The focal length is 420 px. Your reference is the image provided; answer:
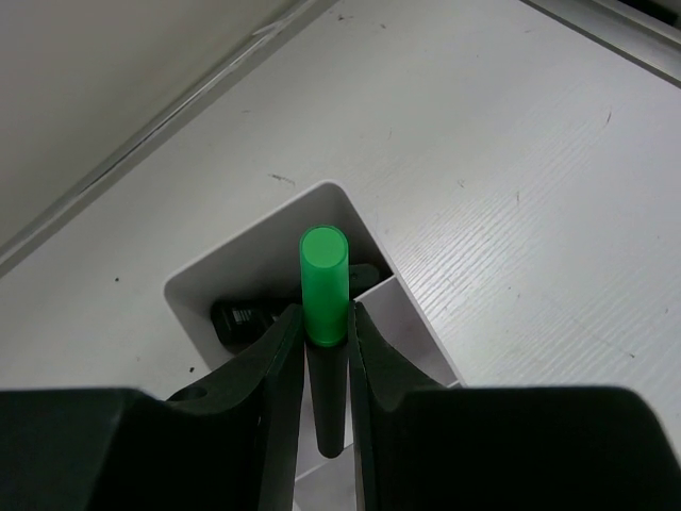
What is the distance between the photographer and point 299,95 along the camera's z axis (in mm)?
382

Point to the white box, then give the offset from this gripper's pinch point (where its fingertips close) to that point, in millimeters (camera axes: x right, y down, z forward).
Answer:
(250,236), offset (-36, -29, 39)

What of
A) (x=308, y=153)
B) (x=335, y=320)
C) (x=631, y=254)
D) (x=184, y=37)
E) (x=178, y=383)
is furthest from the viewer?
(x=184, y=37)

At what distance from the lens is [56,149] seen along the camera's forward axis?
38.5cm

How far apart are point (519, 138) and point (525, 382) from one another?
7.07 inches

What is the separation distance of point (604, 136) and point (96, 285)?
424 mm

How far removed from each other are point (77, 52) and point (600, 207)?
0.42 m

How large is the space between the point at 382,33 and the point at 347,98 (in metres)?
0.08

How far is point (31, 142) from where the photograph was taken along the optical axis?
36.6 cm

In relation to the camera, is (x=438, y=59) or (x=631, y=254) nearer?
(x=631, y=254)

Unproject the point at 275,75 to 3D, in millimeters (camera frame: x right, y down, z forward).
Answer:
(-64, -174, 397)

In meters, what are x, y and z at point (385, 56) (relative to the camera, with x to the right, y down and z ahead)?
(0.039, -0.181, 0.375)

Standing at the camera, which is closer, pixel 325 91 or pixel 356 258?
pixel 356 258

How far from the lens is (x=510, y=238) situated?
11.60 inches

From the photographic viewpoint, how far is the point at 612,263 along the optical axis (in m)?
0.27

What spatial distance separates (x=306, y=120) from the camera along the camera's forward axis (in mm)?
370

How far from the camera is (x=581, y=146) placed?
30.6 cm

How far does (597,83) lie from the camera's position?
32.1cm
